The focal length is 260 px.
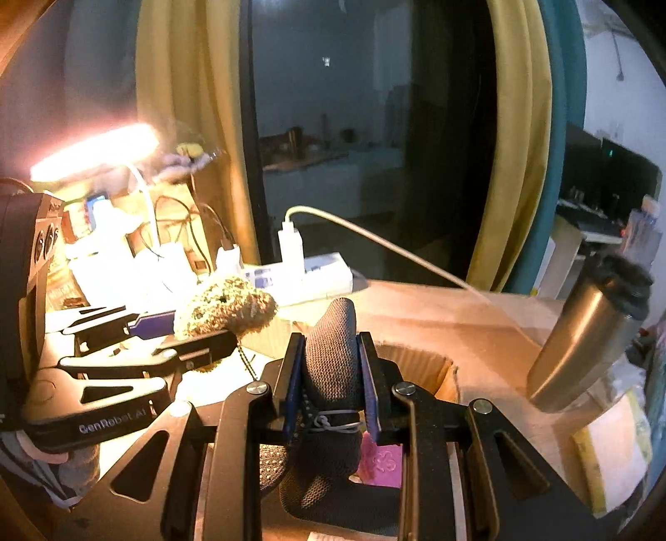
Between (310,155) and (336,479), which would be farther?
(310,155)

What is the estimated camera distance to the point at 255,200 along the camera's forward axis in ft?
2.169

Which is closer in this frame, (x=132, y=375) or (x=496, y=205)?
(x=132, y=375)

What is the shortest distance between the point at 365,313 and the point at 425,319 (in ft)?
0.263

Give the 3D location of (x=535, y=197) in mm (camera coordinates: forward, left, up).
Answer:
(568, -629, 229)

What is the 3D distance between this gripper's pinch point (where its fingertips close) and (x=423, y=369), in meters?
0.115

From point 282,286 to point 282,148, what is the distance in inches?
17.96

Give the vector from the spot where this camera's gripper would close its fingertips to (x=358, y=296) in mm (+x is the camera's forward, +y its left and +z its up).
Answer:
(232, -40, 3)

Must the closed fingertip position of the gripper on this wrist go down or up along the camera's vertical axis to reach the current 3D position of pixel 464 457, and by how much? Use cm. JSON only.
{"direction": "down", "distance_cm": 2.0}

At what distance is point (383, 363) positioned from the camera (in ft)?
0.319

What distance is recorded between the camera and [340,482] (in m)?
0.077

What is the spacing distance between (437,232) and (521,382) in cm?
74.6

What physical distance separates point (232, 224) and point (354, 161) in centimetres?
41.8

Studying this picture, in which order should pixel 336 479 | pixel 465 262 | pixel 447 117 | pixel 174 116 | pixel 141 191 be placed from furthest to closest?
pixel 465 262, pixel 447 117, pixel 174 116, pixel 141 191, pixel 336 479

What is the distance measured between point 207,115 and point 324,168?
1.241 feet

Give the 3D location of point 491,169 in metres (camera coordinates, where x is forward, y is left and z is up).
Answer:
(0.622, -0.492, 0.310)

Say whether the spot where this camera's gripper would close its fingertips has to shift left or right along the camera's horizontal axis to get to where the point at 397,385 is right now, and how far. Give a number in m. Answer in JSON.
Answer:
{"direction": "right", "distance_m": 0.022}

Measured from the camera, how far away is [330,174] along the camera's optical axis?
70.6 cm

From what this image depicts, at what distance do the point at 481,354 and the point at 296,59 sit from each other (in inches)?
29.62

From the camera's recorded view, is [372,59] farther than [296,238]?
Yes

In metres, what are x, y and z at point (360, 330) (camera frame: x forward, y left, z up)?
(0.309, -0.038, -0.071)

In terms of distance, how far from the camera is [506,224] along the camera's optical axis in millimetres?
621

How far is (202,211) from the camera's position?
0.366 meters

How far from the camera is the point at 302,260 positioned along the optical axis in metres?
0.352

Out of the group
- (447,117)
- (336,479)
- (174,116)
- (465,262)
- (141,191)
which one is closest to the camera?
(336,479)

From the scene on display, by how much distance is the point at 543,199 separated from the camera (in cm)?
57.3

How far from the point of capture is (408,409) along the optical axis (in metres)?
0.070
